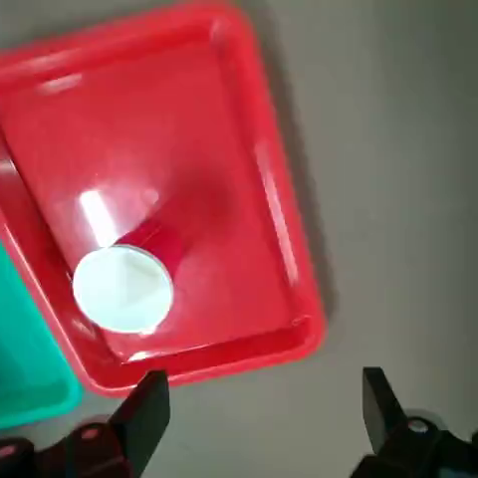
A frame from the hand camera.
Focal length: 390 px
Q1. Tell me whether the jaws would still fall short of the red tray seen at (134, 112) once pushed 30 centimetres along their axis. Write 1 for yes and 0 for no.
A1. 0

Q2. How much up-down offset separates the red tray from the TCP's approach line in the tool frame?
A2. 14.6 centimetres up

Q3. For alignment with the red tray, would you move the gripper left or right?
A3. Left

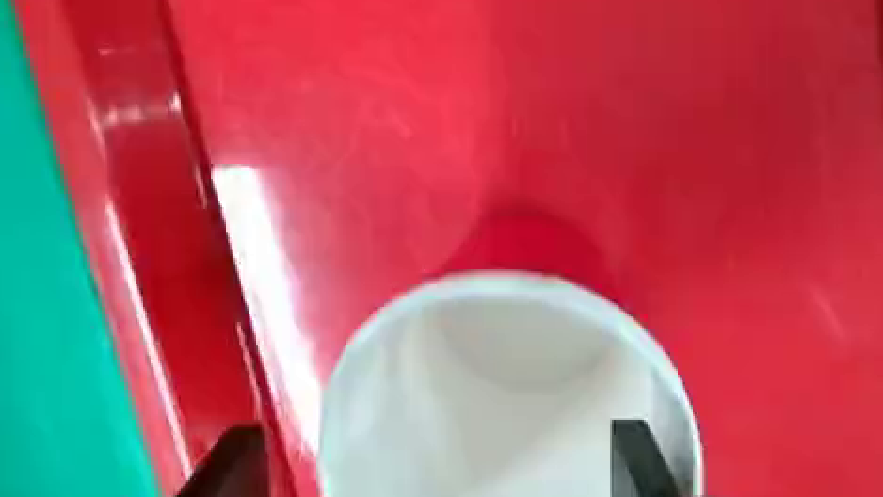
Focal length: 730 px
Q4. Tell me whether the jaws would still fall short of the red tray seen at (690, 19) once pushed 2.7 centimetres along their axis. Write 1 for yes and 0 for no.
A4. 1

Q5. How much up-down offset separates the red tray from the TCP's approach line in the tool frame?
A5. 9.4 centimetres up

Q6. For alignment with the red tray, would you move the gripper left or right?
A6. Right

